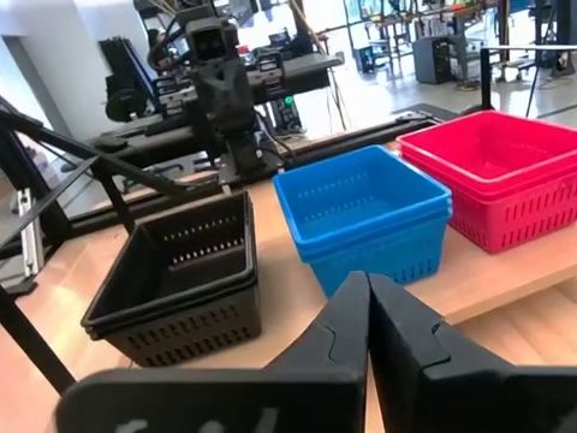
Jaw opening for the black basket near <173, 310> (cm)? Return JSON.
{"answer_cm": 11.6}
